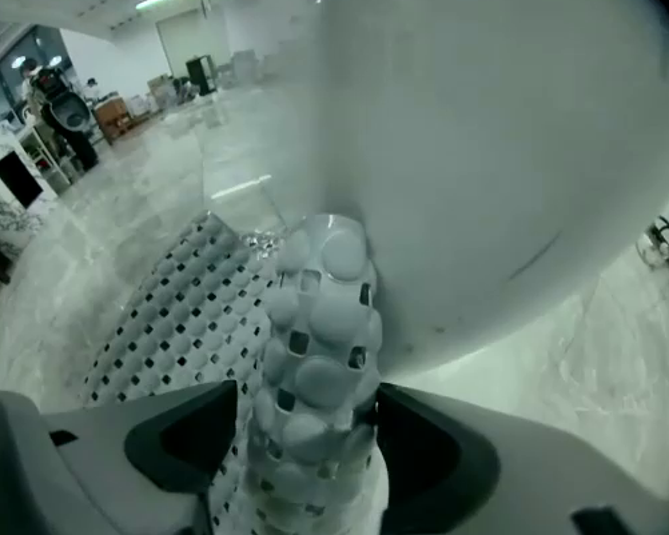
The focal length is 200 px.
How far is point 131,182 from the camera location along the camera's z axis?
553 mm

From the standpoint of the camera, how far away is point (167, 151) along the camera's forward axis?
27.44 inches

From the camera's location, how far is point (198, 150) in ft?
2.087

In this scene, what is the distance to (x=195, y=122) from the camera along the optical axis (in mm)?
937

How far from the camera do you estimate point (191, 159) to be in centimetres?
59.5
